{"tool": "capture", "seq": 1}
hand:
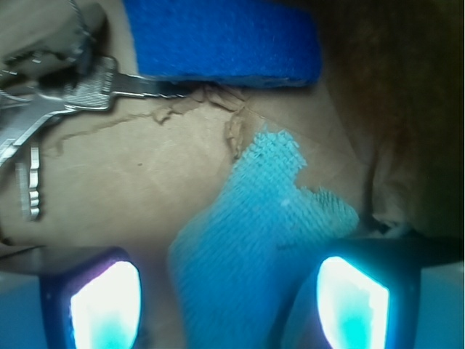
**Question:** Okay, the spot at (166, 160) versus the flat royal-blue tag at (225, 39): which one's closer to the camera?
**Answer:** flat royal-blue tag at (225, 39)

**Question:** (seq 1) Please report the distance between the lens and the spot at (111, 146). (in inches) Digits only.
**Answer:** 3.9

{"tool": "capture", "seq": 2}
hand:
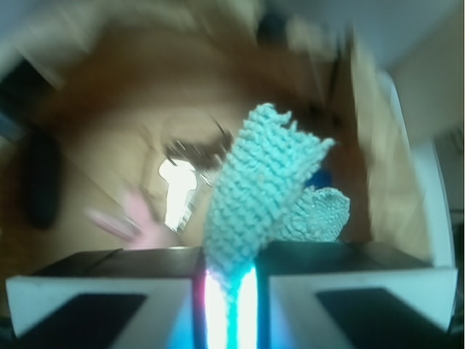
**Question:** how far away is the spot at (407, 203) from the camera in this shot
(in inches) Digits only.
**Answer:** 4.0

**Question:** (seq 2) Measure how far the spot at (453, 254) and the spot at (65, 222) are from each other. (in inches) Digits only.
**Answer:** 13.5

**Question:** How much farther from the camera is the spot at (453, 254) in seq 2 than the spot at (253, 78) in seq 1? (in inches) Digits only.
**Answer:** 4.4

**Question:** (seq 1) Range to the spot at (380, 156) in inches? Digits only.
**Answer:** 4.0

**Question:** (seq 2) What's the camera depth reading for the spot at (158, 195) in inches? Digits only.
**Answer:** 7.5

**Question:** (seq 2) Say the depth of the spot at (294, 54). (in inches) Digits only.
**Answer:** 5.2

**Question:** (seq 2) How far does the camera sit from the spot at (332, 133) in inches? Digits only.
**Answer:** 7.5

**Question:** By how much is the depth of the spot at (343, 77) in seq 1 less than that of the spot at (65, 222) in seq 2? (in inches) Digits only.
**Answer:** 3.2

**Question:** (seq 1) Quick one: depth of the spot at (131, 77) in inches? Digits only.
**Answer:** 3.8

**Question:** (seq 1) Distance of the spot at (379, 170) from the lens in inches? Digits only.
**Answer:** 4.0

